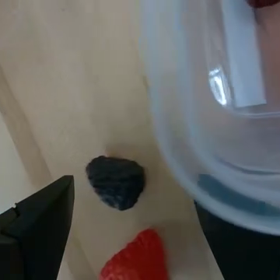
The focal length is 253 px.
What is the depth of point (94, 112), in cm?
13.1
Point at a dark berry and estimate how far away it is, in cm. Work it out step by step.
Position in the image: (116, 181)
Endpoints: (86, 166), (140, 193)
Size in the image = √((140 − 86)² + (193 − 166)²) = 60 px
True size ≈ 2.9 cm
Distance = focal length × true size ÷ size in the image = 253 × 2.9 ÷ 60 = 12.2 cm
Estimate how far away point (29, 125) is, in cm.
14.0
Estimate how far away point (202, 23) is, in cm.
11.7
